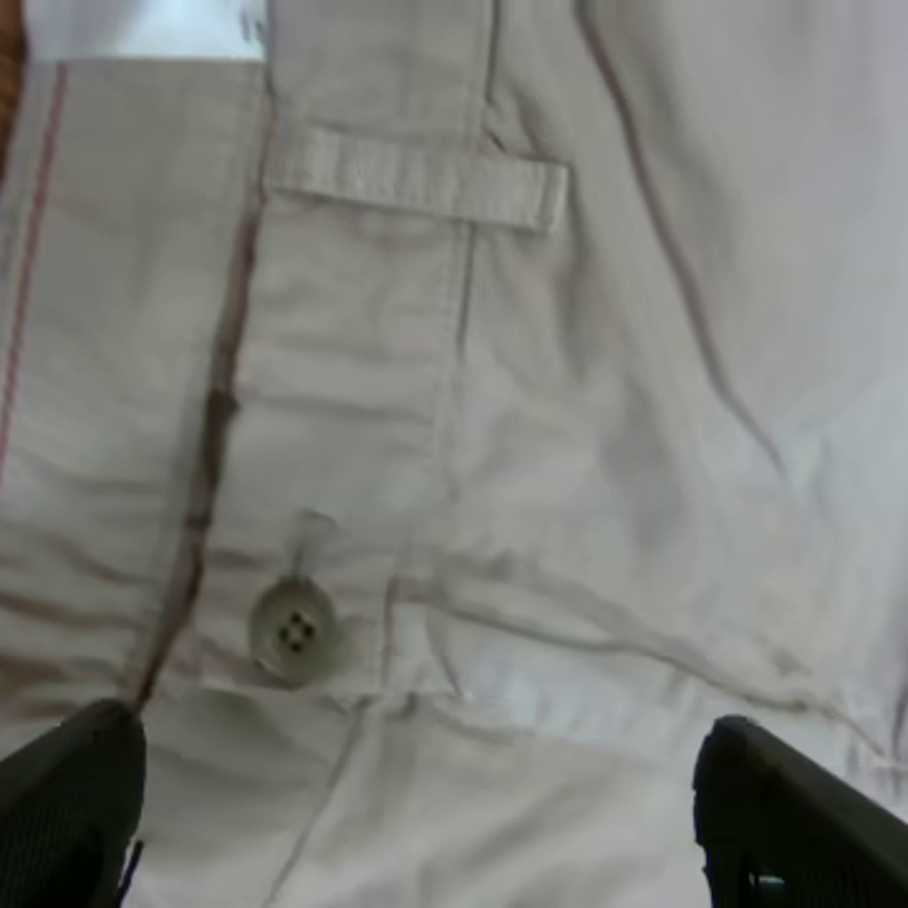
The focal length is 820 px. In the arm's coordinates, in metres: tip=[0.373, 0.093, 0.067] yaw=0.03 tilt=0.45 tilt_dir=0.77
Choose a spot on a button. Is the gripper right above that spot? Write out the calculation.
Button: pixel (288, 626)
Spot straight below the gripper: (297, 566)
Offset right in the picture ≈ -0.002 m
Offset up in the picture ≈ -0.012 m
Picture right, in the arm's axes = (cos(yaw), sin(yaw)) = (cos(0.03), sin(0.03)) = (1.000, 0.030)
Picture up, in the arm's axes = (-sin(yaw), cos(yaw)) = (-0.030, 1.000)
Move = offset right × picture right + offset up × picture up = -0.002 × (1.000, 0.030) + (-0.012) × (-0.030, 1.000) = (-0.002, -0.012) m
Goal = tip + move = (0.373, 0.093) + (-0.002, -0.012) = (0.371, 0.081) m
Distance to move = √((-0.002)² + (-0.012)²) = 0.012 m
Lined up (within 0.02 m)? 0.012 < 0.02, so yes
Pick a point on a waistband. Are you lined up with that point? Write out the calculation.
Waistband: pixel (122, 379)
Spot straight below the gripper: (297, 566)
Offset right in the picture ≈ -0.032 m
Offset up in the picture ≈ 0.038 m
Picture right, in the arm's axes = (cos(yaw), sin(yaw)) = (cos(0.03), sin(0.03)) = (1.000, 0.030)
Picture up, in the arm's axes = (-sin(yaw), cos(yaw)) = (-0.030, 1.000)
Move = offset right × picture right + offset up × picture up = -0.032 × (1.000, 0.030) + 0.038 × (-0.030, 1.000) = (-0.033, 0.037) m
Goal = tip + move = (0.373, 0.093) + (-0.033, 0.037) = (0.340, 0.130) m
Distance to move = √((-0.033)² + 0.037²) = 0.050 m
Lined up (within 0.02 m)? 0.050 ≥ 0.02, so no
